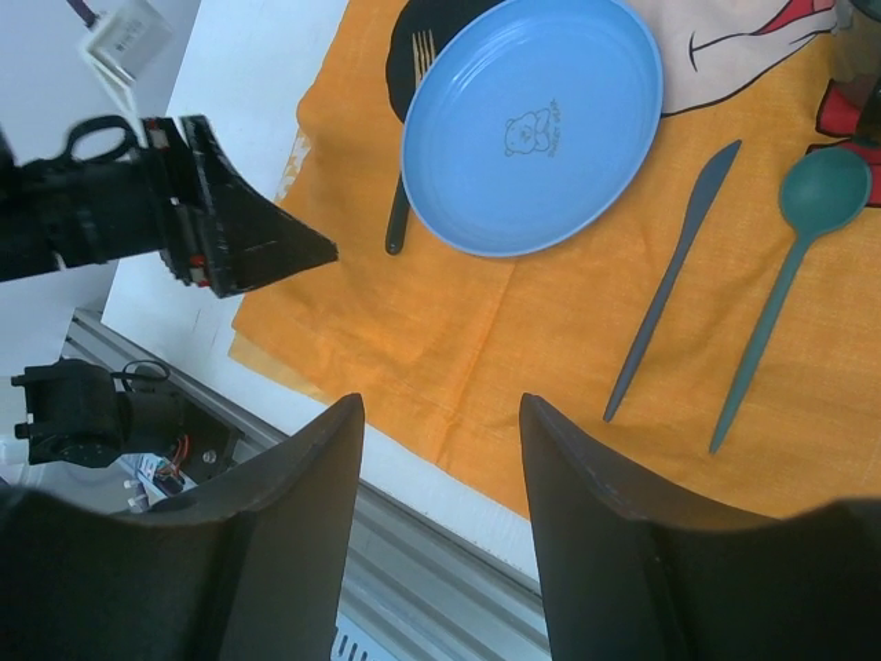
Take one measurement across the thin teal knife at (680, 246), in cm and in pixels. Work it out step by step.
Physical size ≈ 17.7 cm
Edge pixels: (606, 407), (726, 147)
Apparent size = √((726 − 606)² + (407 − 147)²) = 286 px
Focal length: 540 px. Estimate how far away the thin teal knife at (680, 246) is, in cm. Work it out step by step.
Depth = focal length × physical size ÷ apparent size = 540 × 17.7 ÷ 286 = 33.4 cm
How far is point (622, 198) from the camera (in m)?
0.359
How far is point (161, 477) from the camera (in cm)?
58.7
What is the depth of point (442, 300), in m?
0.427
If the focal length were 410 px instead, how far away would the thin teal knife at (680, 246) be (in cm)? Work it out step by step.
Depth = focal length × physical size ÷ apparent size = 410 × 17.7 ÷ 286 = 25.4 cm
